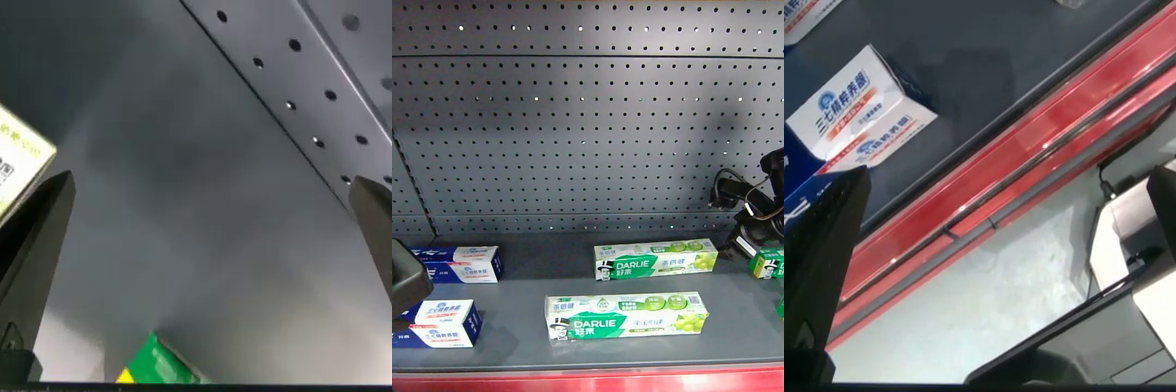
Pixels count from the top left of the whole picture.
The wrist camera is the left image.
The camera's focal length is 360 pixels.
Operator: Along the viewing direction, how far away is the point at 357,274?
Robot: Approx. 0.213 meters.
Operator: Which is further into the scene, the point at 311,271 or the point at 40,124?
Robot: The point at 311,271.
Operator: which of the point at 40,24 and the point at 320,288 does the camera see from farther away
Robot: The point at 320,288.
Operator: Say the depth of the point at 286,334.
Robot: Approx. 0.199 meters.
Operator: The point at 331,325 — depth?
Robot: Approx. 0.210 meters.
